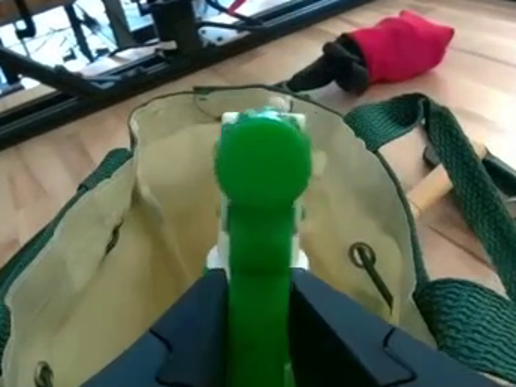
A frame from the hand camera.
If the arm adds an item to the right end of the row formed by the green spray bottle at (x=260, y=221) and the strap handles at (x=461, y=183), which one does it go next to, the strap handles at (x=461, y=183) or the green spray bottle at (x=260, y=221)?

the strap handles

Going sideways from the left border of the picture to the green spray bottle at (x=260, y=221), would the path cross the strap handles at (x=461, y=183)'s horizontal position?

no

